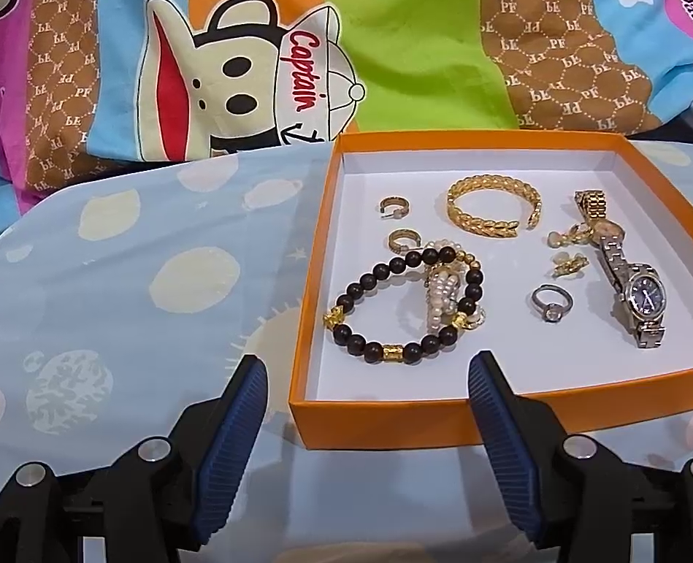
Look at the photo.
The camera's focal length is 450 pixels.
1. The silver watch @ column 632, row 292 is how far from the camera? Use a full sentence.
In this image, the depth of the silver watch @ column 632, row 292 is roughly 17.4 centimetres.
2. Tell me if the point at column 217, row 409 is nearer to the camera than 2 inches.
nope
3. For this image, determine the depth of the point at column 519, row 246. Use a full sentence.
The point at column 519, row 246 appears at a camera distance of 23.1 centimetres.
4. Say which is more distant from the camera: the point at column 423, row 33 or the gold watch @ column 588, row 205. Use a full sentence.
Of the point at column 423, row 33 and the gold watch @ column 588, row 205, the more distant from the viewpoint is the point at column 423, row 33.
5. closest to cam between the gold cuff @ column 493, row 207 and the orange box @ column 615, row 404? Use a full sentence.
Of the gold cuff @ column 493, row 207 and the orange box @ column 615, row 404, the one in front from the camera's view is the orange box.
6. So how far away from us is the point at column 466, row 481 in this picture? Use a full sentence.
The distance between the lens and the point at column 466, row 481 is 14.0 centimetres.
